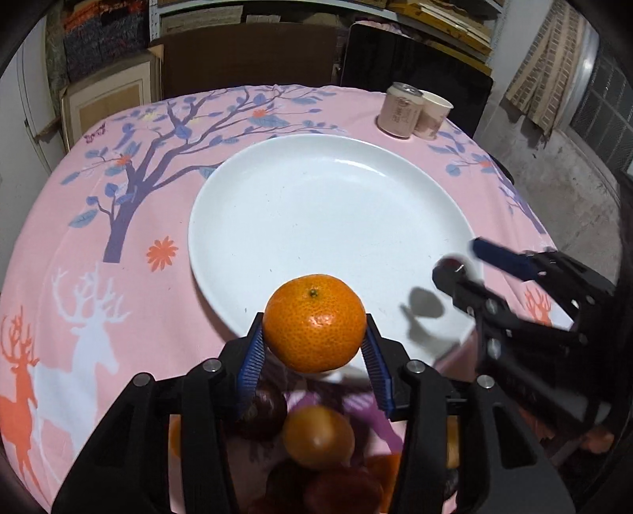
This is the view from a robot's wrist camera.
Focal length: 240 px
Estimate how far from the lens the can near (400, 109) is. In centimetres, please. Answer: 31.8 centimetres
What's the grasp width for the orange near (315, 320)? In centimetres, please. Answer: 4.4 centimetres
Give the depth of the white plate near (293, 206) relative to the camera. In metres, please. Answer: 0.224 metres
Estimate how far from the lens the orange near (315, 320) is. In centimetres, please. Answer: 9.1 centimetres
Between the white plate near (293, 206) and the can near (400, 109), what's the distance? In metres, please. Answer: 0.266 metres
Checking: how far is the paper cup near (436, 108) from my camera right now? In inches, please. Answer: 12.6 inches
